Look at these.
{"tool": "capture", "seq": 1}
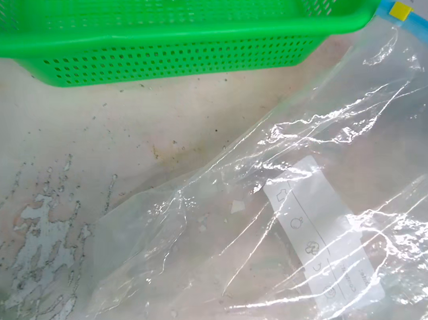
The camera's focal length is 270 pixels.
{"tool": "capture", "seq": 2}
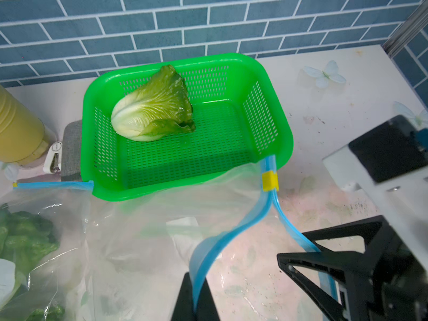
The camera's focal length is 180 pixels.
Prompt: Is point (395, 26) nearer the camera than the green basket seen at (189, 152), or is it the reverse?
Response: green basket seen at (189, 152)

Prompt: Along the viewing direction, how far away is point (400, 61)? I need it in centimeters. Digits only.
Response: 60.5

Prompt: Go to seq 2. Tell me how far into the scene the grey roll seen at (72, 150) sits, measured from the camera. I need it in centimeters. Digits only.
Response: 35.4

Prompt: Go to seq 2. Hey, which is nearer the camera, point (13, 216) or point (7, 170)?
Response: point (13, 216)

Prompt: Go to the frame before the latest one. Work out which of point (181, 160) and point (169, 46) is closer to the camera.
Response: point (169, 46)

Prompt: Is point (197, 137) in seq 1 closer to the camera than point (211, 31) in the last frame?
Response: Yes

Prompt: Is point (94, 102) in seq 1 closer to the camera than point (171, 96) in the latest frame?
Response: Yes

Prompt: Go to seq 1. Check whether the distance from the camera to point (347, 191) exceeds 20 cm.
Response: Yes

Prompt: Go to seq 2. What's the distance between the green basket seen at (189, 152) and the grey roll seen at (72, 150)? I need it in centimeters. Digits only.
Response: 25.2

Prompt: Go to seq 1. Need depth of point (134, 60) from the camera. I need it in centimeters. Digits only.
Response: 24.2

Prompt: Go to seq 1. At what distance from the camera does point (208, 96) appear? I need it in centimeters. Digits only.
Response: 29.8

